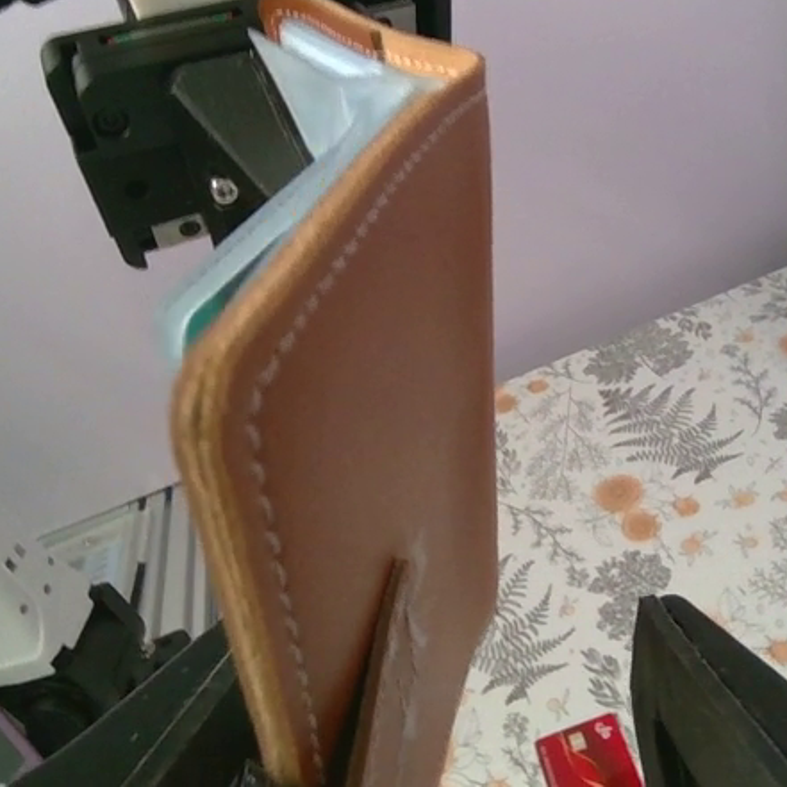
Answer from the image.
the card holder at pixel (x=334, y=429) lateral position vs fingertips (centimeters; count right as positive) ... -1.3
